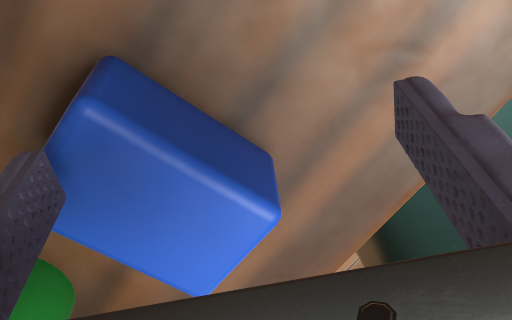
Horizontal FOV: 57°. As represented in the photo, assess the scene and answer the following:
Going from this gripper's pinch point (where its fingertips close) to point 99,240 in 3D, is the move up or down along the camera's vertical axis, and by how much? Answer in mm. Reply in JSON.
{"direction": "down", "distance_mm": 37}

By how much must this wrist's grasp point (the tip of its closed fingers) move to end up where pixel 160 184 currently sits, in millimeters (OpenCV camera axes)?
(-24, 15, 20)

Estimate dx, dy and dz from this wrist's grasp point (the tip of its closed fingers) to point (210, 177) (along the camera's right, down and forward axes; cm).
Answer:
(-0.6, 1.2, 2.2)

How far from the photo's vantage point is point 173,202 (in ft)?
0.58

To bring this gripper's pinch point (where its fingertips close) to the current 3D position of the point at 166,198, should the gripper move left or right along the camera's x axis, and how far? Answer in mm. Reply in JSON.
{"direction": "left", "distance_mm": 22}

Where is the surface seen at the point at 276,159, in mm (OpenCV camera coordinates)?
(10, 0, 229)

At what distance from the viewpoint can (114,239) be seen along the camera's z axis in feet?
0.61

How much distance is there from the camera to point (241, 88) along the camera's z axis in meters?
0.21

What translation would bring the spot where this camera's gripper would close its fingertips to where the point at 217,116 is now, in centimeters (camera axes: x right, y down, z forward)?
(-0.7, -1.4, 6.3)

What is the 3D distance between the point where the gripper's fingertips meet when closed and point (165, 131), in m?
0.03

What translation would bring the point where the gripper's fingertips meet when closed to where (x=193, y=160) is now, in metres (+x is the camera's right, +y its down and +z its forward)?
(-0.012, 0.006, 0.020)

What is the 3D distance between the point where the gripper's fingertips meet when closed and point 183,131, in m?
0.04

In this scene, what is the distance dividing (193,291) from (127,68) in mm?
97

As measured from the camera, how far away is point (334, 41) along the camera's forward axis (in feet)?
0.66

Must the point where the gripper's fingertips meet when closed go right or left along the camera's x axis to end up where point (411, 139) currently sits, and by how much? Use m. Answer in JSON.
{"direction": "right", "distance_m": 0.055}

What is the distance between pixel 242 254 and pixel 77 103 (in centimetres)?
8.7

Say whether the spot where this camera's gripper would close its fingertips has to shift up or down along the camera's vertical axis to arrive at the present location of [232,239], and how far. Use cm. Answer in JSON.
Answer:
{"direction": "down", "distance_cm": 3.7}

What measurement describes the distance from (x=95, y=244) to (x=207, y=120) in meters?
0.07

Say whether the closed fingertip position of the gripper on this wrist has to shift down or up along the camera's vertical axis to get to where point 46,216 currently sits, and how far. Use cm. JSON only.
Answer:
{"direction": "down", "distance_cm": 2.3}

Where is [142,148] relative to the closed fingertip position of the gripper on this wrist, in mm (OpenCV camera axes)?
(-29, 2, 12)
